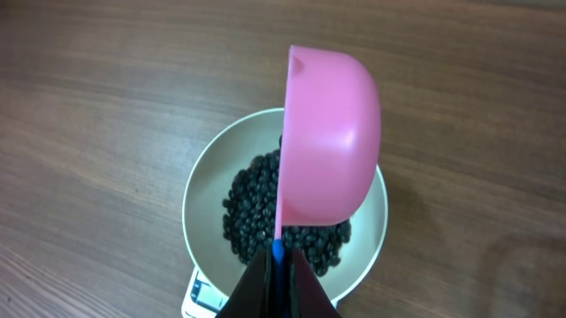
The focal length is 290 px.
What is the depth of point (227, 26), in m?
0.43
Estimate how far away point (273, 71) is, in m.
0.39
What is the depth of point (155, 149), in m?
0.39
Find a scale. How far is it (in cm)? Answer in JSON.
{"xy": [203, 303], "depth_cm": 30.0}
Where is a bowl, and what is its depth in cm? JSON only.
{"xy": [248, 138], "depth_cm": 27.5}
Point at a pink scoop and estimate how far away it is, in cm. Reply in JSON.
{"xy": [332, 114], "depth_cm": 8.8}
